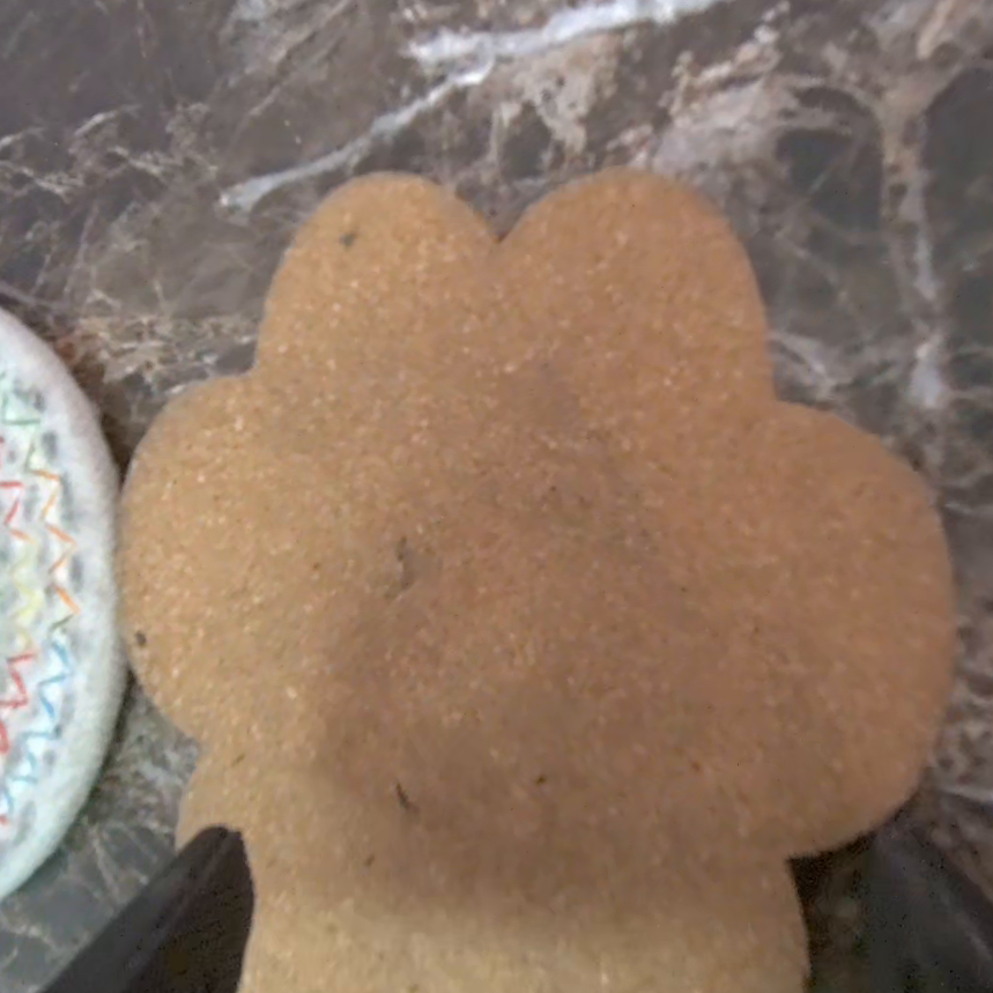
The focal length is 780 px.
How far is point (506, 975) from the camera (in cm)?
10.6
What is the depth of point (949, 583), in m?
0.094
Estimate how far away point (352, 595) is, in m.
0.111
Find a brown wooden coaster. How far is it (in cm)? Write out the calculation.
Location: (538, 600)
Edges: (131, 648), (951, 641)
Apparent size = sqrt((951 - 131)^2 + (648 - 641)^2) = 820 px
Real size ≈ 11.7 cm
Depth = focal length * real size / apparent size = 780 * 11.7 / 820 = 11.1 cm
